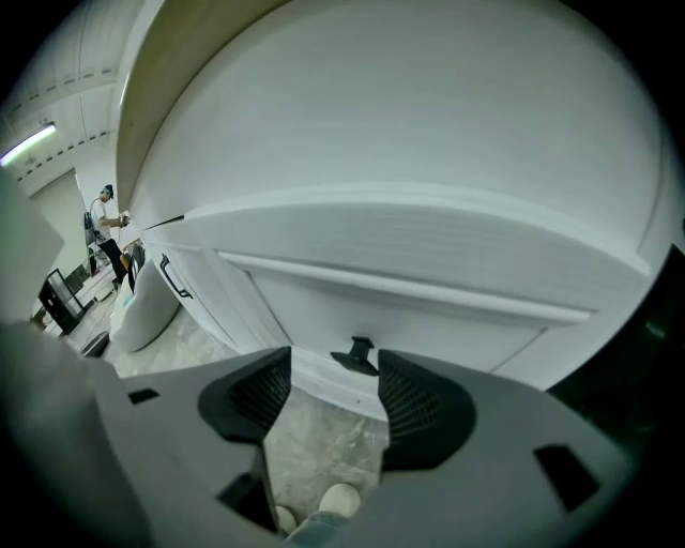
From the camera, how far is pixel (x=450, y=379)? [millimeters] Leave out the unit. 50
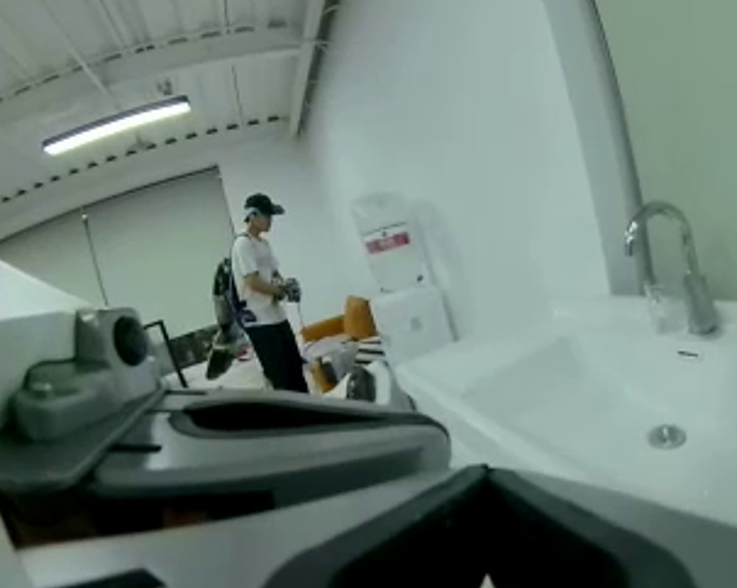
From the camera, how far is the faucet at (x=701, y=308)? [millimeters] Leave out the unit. 452
